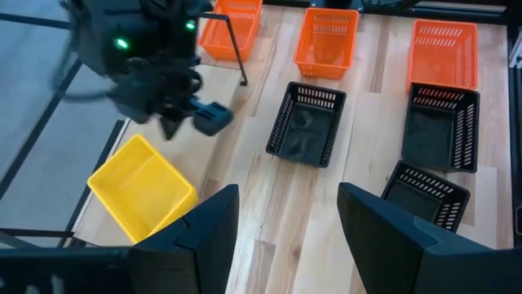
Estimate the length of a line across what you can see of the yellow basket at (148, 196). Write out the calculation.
Physical size ≈ 12.3 cm
Edges: (113, 218), (169, 165)
Apparent size = √((169 − 113)² + (218 − 165)²) = 77 px
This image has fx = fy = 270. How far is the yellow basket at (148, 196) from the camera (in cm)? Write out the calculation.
Distance from the camera = focal length × physical size / apparent size = 270 × 12.3 / 77 = 43.1 cm
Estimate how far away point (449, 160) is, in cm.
47.6
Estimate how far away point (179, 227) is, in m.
0.068
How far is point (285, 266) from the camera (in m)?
0.449
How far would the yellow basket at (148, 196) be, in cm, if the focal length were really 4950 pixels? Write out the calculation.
Distance from the camera = focal length × physical size / apparent size = 4950 × 12.3 / 77 = 790.7 cm
